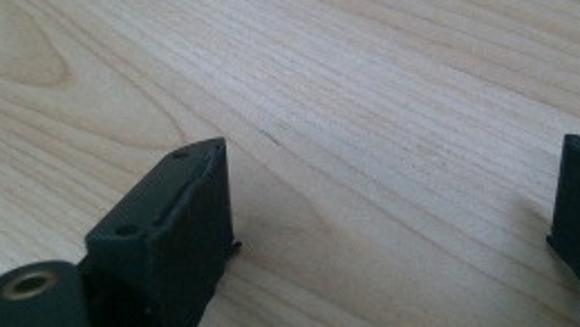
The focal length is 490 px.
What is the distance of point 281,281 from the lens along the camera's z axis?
4.18 inches

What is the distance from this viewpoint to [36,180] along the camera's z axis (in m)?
0.12

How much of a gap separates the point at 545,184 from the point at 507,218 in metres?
0.01

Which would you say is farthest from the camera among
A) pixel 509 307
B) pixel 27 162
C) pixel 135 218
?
pixel 27 162

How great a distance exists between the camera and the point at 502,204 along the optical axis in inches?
4.20

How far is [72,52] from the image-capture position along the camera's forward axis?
140mm

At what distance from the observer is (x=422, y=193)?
110 millimetres

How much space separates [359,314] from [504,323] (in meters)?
0.03

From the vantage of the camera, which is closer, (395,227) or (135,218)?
(135,218)

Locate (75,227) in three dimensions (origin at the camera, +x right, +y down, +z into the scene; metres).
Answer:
(-0.048, 0.014, 0.118)

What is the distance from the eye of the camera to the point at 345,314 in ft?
0.33

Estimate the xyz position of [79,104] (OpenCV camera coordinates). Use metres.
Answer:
(-0.054, -0.016, 0.133)

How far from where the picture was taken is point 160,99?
5.12 inches

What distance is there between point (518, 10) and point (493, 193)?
5.9 cm

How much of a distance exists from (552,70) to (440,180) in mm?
46

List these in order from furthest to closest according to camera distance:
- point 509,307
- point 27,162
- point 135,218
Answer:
1. point 27,162
2. point 509,307
3. point 135,218

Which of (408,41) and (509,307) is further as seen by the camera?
(408,41)

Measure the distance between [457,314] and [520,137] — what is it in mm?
46

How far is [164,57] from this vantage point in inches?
5.36

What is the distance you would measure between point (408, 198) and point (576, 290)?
40mm

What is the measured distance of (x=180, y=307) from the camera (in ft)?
0.24

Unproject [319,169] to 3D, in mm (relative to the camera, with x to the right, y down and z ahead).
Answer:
(7, 1, 116)

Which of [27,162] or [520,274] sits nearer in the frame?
[520,274]
